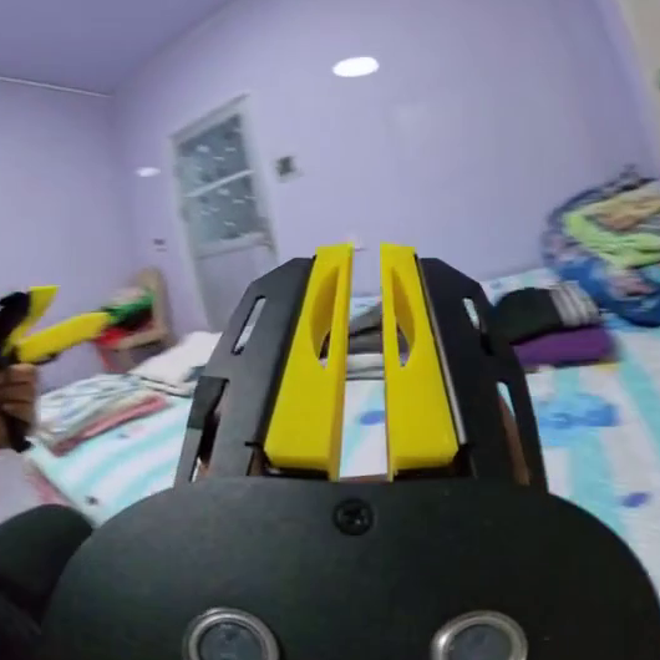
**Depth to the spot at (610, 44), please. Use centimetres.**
93.6 cm

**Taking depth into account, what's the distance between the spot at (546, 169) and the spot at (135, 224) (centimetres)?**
296.5 cm

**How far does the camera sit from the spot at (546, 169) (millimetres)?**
1308 mm

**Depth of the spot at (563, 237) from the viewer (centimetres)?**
115.8 cm

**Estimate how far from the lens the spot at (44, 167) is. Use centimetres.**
203.3 cm

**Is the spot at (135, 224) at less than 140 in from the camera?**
yes

